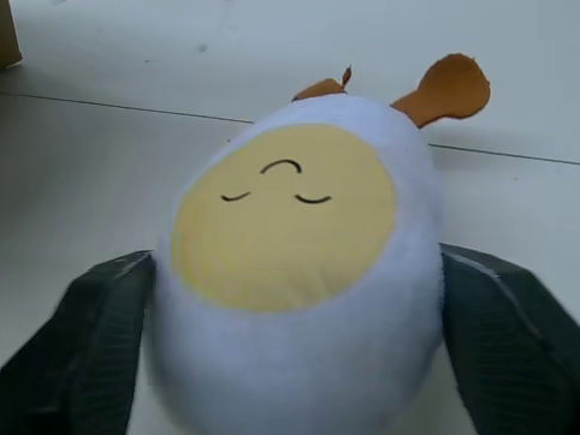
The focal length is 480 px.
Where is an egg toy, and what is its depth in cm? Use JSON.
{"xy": [297, 273], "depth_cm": 8.0}
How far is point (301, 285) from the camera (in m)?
0.078
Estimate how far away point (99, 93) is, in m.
0.222
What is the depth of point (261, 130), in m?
0.117
